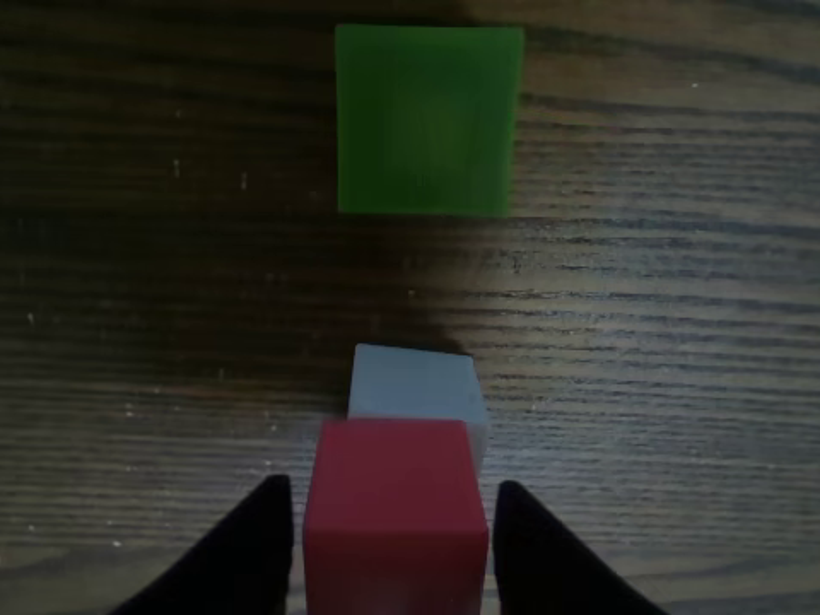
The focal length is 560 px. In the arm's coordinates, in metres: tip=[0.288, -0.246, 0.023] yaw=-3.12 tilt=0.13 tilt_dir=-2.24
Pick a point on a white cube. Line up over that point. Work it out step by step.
White cube: pixel (419, 392)
Where the gripper would land: (384, 412)
Error right in the picture ≈ 0.006 m
Error up in the picture ≈ 0.016 m
Picture right, in the arm's axes = (cos(yaw), sin(yaw)) = (cos(-3.12), sin(-3.12)) = (-1.000, -0.022)
Picture up, in the arm's axes = (-sin(yaw), cos(yaw)) = (0.022, -1.000)
Move = error right × picture right + error up × picture up = 0.006 × (-1.000, -0.022) + 0.016 × (0.022, -1.000) = (-0.006, -0.016) m
Target = tip + move = (0.288, -0.246) + (-0.006, -0.016) = (0.282, -0.262) m
Distance to move = √((-0.006)² + (-0.016)²) = 0.017 m
Lined up already (within 0.02 m)? 0.017 < 0.02, so yes
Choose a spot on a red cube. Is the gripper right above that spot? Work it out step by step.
Red cube: pixel (397, 523)
Where the gripper would land: (384, 412)
Error right in the picture ≈ 0.000 m
Error up in the picture ≈ 0.014 m (as if seen from straight overhead; perspective puts the point's pixel below the landing spot)
Picture right, in the arm's axes = (cos(yaw), sin(yaw)) = (cos(-3.12), sin(-3.12)) = (-1.000, -0.022)
Picture up, in the arm's axes = (-sin(yaw), cos(yaw)) = (0.022, -1.000)
Move = error right × picture right + error up × picture up = 0.000 × (-1.000, -0.022) + 0.014 × (0.022, -1.000) = (0.000, -0.014) m
Target = tip + move = (0.288, -0.246) + (0.000, -0.014) = (0.288, -0.260) m
Distance to move = √(0.000² + (-0.014)²) = 0.014 m
Lined up (within 0.02 m)? 0.014 < 0.02, so yes
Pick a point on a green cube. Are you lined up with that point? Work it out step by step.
Green cube: pixel (426, 117)
Where the gripper would land: (384, 412)
Error right in the picture ≈ 0.006 m
Error up in the picture ≈ 0.065 m
Picture right, in the arm's axes = (cos(yaw), sin(yaw)) = (cos(-3.12), sin(-3.12)) = (-1.000, -0.022)
Picture up, in the arm's axes = (-sin(yaw), cos(yaw)) = (0.022, -1.000)
Move = error right × picture right + error up × picture up = 0.006 × (-1.000, -0.022) + 0.065 × (0.022, -1.000) = (-0.005, -0.065) m
Target = tip + move = (0.288, -0.246) + (-0.005, -0.065) = (0.283, -0.311) m
Distance to move = √((-0.005)² + (-0.065)²) = 0.065 m
Lined up (within 0.02 m)? 0.065 ≥ 0.02, so no
